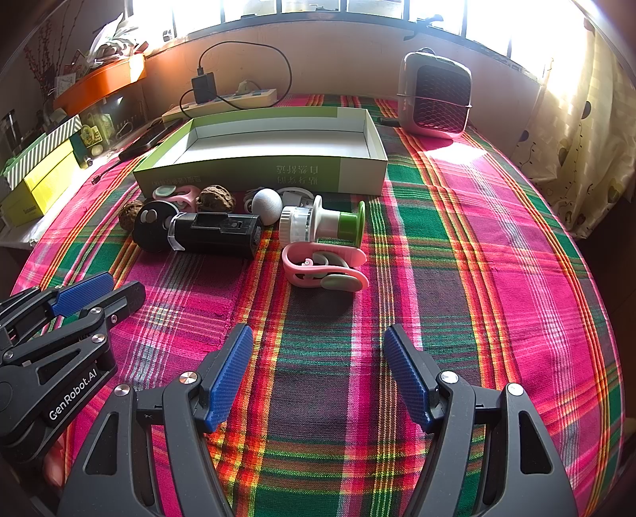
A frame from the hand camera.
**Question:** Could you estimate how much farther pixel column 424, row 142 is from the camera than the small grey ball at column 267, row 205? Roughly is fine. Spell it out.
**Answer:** Thirteen centimetres

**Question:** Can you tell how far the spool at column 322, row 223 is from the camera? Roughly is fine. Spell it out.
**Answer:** Fourteen centimetres

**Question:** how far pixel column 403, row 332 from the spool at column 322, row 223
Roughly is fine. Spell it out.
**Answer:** Eight centimetres

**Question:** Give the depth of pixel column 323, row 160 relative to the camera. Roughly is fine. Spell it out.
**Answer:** Seventeen centimetres

